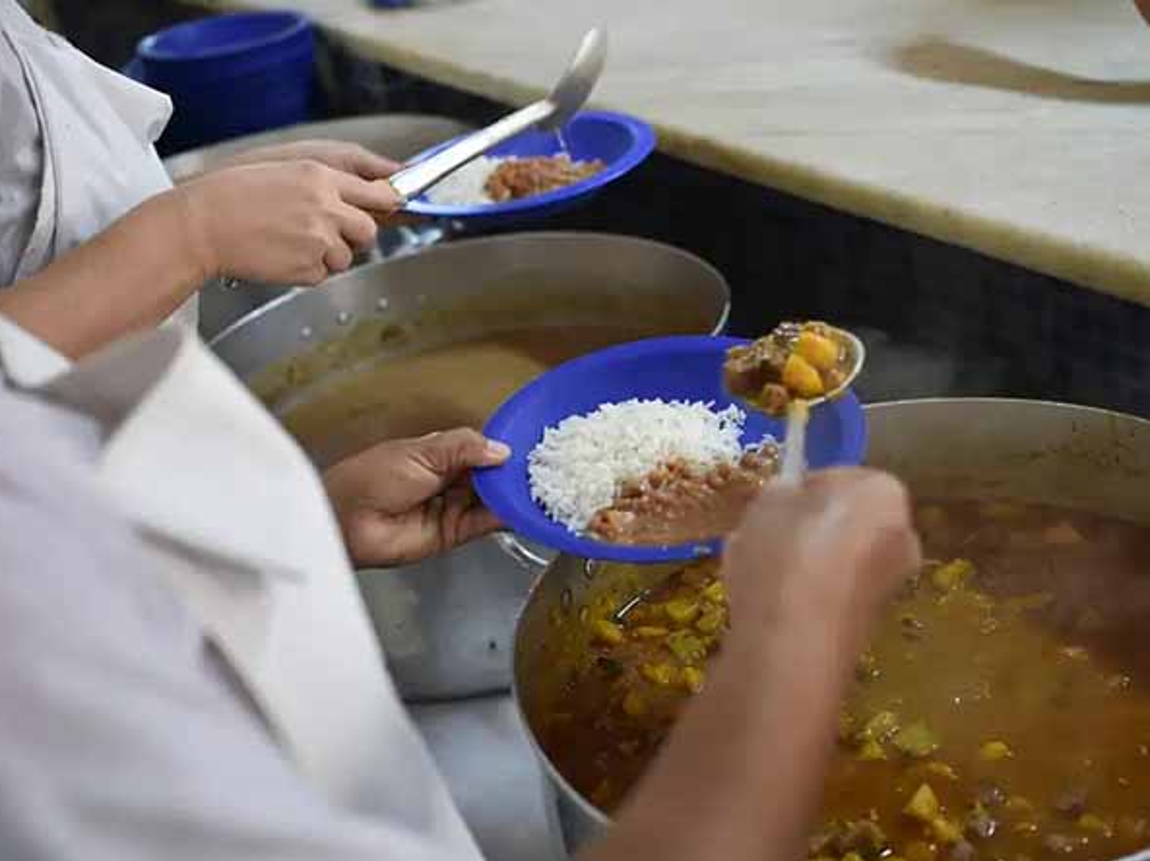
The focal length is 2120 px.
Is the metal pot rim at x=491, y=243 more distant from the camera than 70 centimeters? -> yes
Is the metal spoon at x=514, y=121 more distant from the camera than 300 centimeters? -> no
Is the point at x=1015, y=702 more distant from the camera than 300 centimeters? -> no
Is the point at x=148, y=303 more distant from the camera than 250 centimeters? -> no
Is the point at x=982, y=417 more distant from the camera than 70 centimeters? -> yes
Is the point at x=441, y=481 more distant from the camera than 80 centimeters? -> yes
